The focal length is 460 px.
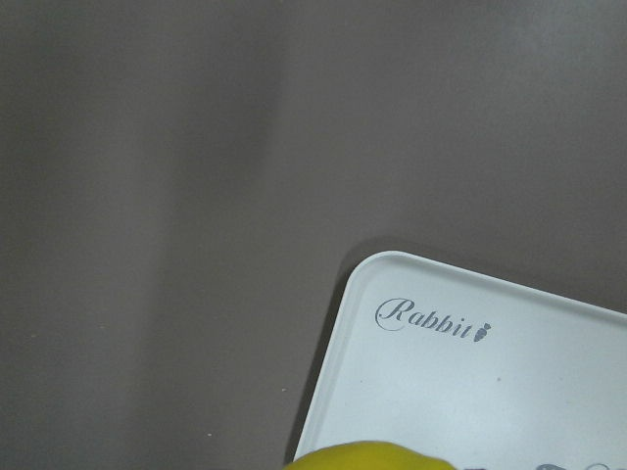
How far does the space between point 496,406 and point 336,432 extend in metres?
0.122

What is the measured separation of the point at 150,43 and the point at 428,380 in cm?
31.3

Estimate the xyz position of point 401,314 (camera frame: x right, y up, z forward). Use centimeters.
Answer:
(6.4, -5.7, 33.5)

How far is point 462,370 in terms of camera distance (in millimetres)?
340

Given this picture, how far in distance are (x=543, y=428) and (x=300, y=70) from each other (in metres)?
0.320

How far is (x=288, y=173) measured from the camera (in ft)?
1.060

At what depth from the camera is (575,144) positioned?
1.053 feet

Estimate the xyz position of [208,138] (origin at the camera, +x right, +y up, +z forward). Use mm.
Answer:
(-75, 70, 321)

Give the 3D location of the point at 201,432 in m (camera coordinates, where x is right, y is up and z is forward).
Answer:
(-0.085, -0.148, 0.345)

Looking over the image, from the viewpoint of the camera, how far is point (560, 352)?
338 mm

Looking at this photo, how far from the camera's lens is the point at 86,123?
32.3 centimetres

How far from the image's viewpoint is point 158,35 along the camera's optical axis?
12.33 inches

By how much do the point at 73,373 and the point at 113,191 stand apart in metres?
0.142

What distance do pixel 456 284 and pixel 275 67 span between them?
0.201 m

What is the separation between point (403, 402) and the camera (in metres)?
0.343

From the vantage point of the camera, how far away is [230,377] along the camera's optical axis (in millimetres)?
341

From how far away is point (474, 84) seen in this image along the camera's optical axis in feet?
1.036

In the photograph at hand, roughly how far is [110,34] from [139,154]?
0.273 ft
